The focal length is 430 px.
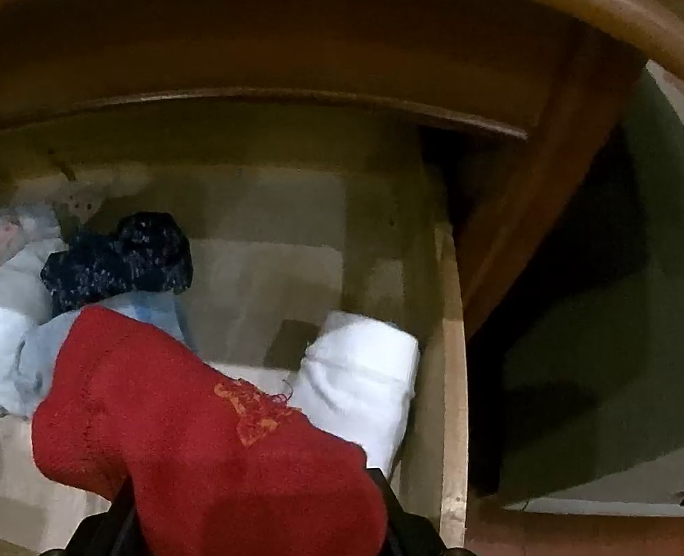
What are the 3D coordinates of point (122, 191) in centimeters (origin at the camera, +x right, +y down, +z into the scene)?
(-15.9, -7.2, 28.8)

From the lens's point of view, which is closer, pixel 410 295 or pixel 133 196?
pixel 410 295

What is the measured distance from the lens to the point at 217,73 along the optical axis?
129 millimetres

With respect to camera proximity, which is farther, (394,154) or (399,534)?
(394,154)

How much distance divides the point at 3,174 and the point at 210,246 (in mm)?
213

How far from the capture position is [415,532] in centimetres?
8.0

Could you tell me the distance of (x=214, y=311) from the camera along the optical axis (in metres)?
0.241

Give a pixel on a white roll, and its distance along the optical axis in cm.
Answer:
[362,382], 17.3 cm

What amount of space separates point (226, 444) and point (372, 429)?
94mm

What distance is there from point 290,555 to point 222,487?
20 millimetres

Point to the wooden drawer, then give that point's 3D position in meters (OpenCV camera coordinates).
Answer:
[448, 382], at (0.042, 0.039, 0.159)

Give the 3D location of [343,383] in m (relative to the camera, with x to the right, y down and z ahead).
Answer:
(0.001, 0.043, 0.174)

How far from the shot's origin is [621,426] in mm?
211

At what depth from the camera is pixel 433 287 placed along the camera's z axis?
0.638ft

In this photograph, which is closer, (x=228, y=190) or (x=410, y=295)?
(x=410, y=295)

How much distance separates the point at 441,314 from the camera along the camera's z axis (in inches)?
7.06

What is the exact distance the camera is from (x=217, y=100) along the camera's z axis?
0.460ft

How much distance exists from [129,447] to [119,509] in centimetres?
1.5

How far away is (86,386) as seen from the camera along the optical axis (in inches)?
3.78
